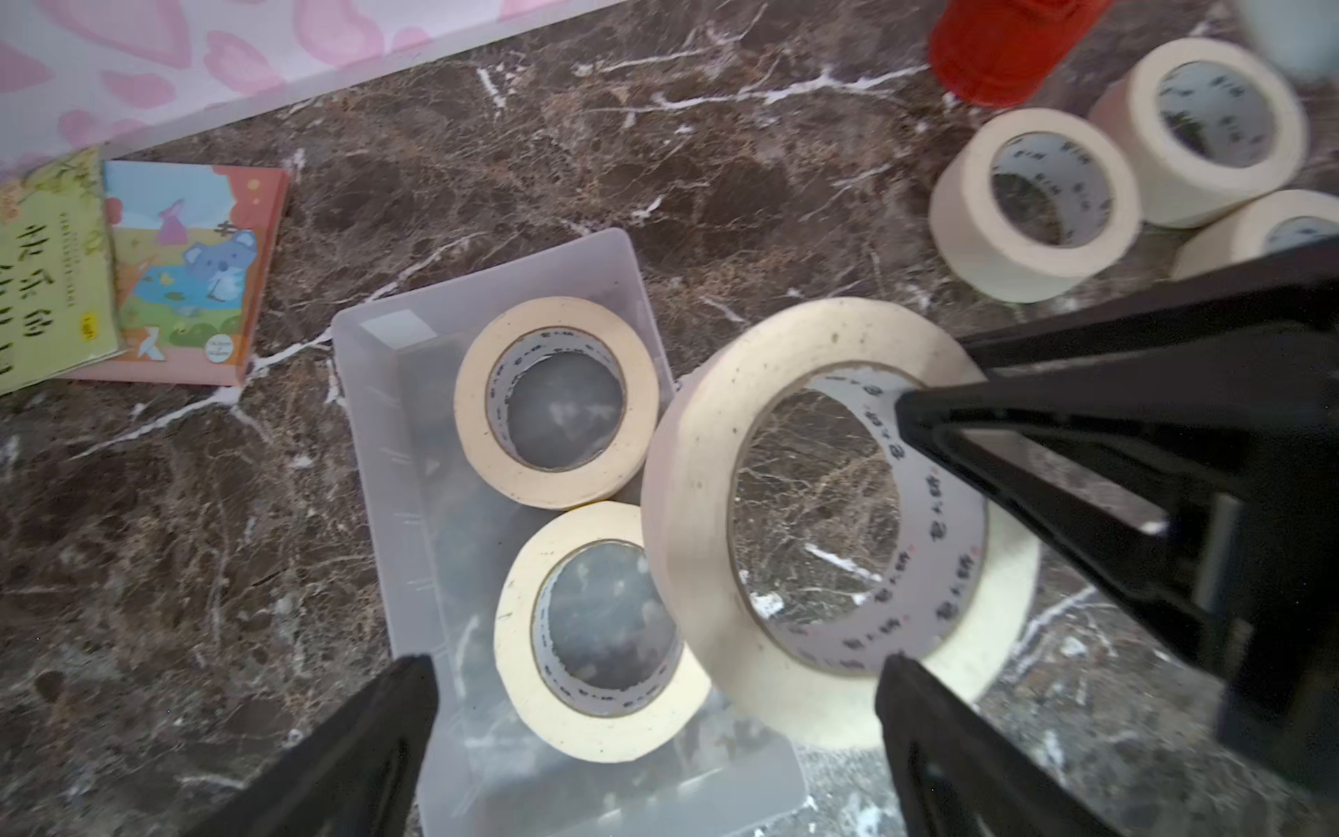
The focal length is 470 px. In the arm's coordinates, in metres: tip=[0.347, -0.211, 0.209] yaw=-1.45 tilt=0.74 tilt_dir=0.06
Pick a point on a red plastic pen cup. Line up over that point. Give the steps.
Red plastic pen cup: at (997, 42)
Spot straight below the gripper: (638, 599)
Error right in the image ≈ 0.244 m
Error up in the image ≈ 0.339 m
Image right, in the arm's axes = (cos(yaw), sin(yaw)) = (cos(-1.45), sin(-1.45)) = (0.121, -0.993)
Image up, in the arm's axes = (-sin(yaw), cos(yaw)) = (0.993, 0.121)
Move = error right × image right + error up × image up = 0.244 × (0.121, -0.993) + 0.339 × (0.993, 0.121) = (0.366, -0.201) m
Target = tip + move = (0.347, -0.211) + (0.366, -0.201) = (0.713, -0.412) m
Distance to move = √(0.366² + (-0.201)²) = 0.418 m
Lined up before the move (within 0.02 m)? 0.418 ≥ 0.02, so no
